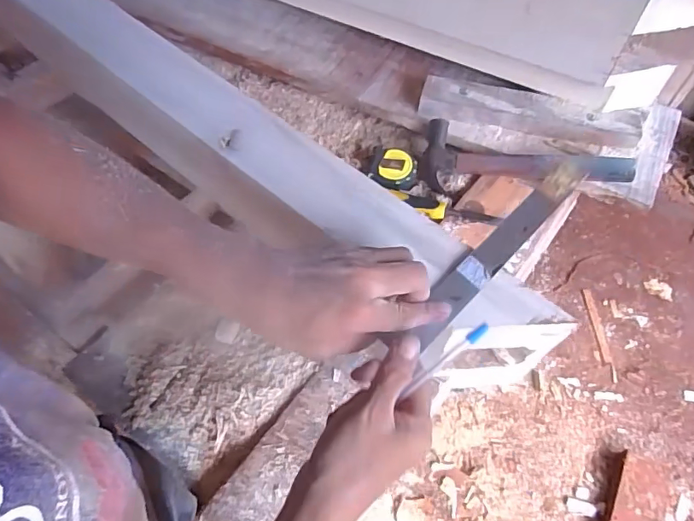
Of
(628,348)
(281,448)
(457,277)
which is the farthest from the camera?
(628,348)

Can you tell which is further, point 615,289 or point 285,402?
point 615,289

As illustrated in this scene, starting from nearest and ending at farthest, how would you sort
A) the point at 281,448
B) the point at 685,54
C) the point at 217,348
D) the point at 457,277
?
1. the point at 457,277
2. the point at 281,448
3. the point at 217,348
4. the point at 685,54

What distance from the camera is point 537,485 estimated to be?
1.23 m

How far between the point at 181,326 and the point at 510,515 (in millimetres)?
1020

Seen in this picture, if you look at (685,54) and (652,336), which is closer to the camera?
(685,54)

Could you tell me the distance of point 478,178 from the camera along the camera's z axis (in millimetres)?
684

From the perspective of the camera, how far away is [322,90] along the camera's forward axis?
2.517 ft

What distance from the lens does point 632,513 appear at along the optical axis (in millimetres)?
1155

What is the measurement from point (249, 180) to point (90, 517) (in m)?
0.29

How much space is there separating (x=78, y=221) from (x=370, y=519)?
107.3 cm

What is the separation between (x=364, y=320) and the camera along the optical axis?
1.066ft

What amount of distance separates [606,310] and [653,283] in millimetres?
210

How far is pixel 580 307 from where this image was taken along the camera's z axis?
150.9 cm

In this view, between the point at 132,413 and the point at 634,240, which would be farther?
the point at 634,240

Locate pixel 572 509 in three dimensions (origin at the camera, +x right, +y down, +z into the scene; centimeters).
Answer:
(56.9, 62.8, 119.4)

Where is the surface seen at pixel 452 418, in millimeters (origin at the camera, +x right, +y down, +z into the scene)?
(286, 426, 1283)

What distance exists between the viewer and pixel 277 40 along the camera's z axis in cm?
83.4

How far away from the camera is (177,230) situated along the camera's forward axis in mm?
327

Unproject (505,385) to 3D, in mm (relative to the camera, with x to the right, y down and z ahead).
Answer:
(448, 353, 1338)

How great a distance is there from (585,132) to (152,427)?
68.5 centimetres

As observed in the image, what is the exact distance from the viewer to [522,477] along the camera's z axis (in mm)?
1233

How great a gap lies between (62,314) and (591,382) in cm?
135.3
